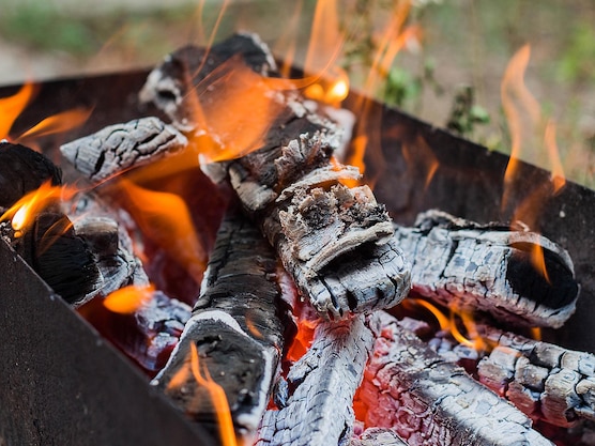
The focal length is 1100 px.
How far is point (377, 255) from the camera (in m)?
0.68
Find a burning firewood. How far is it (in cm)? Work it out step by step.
Pixel: (277, 172)
Edge pixels: (168, 57), (399, 297)
Size in pixels = √((399 - 168)² + (297 - 57)²) = 333 px
Physical size ≈ 22.7 cm
Distance from the camera = focal length × physical size / size in pixels = 1100 × 22.7 / 333 = 75.0 cm
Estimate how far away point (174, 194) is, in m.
0.87
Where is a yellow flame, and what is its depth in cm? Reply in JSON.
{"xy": [35, 204], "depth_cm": 70.4}
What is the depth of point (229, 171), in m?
0.79
